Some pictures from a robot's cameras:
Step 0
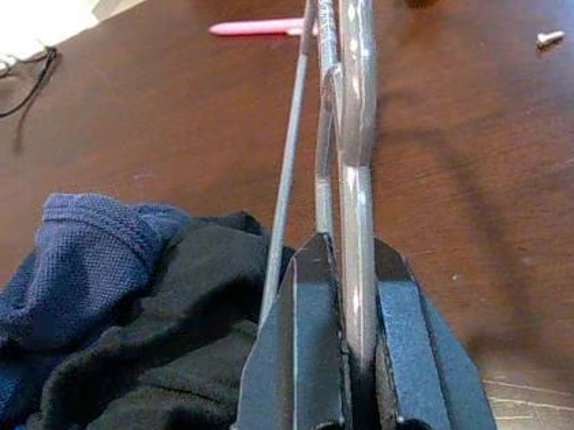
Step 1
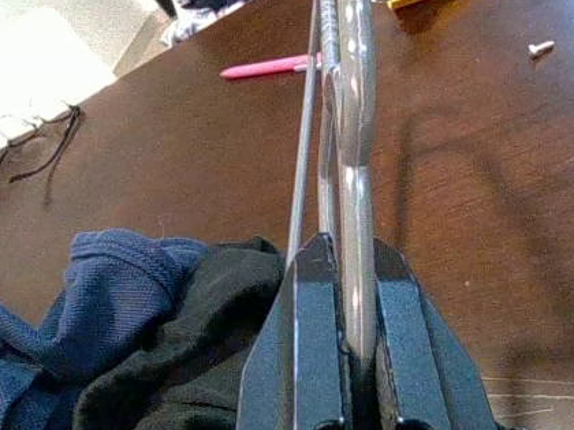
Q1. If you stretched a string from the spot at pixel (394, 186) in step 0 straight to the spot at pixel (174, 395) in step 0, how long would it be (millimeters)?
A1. 160 millimetres

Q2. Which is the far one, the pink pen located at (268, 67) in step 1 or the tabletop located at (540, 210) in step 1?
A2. the pink pen

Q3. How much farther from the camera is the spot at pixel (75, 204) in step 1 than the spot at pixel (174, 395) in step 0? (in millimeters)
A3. 377 millimetres

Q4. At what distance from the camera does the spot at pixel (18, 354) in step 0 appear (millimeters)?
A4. 191 millimetres

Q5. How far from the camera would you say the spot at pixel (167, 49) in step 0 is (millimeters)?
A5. 535 millimetres

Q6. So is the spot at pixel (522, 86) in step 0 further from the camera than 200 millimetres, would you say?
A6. yep

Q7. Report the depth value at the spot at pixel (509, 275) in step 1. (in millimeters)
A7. 228 millimetres

